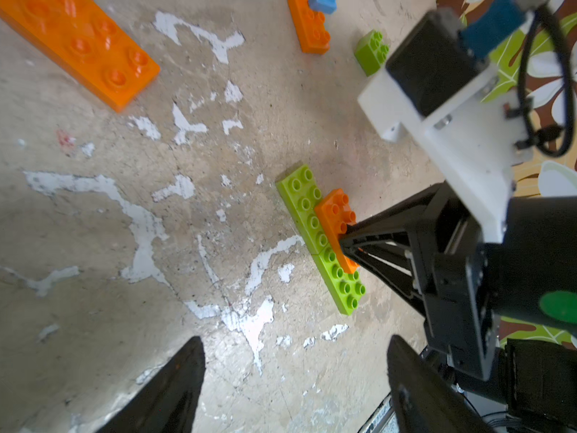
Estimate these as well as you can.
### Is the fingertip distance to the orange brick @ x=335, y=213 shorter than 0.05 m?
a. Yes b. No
b. No

